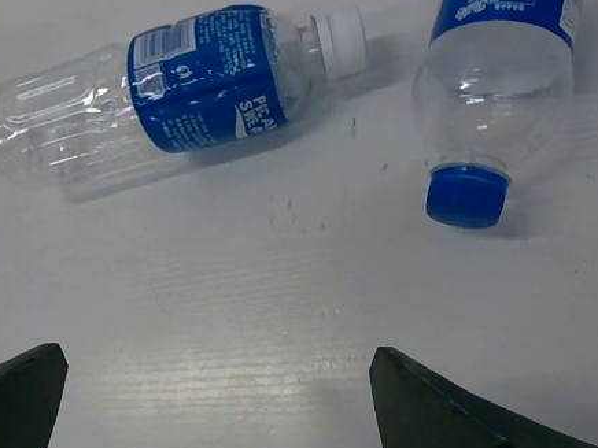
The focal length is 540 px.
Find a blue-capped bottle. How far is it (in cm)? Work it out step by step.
Position in the image: (493, 88)
Edge pixels: (416, 80), (566, 102)
Apparent size = √((566 - 416)² + (102 - 80)²) = 152 px
Physical size ≈ 6.0 cm
Depth = focal length × physical size / apparent size = 540 × 6.0 / 152 = 21.3 cm
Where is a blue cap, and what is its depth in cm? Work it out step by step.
Position in the image: (465, 193)
Edge pixels: (430, 189), (504, 202)
Apparent size = √((504 - 430)² + (202 - 189)²) = 75 px
Physical size ≈ 2.9 cm
Depth = focal length × physical size / apparent size = 540 × 2.9 / 75 = 20.9 cm
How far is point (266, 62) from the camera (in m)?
0.249
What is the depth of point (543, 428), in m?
0.089
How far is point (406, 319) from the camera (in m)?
0.254
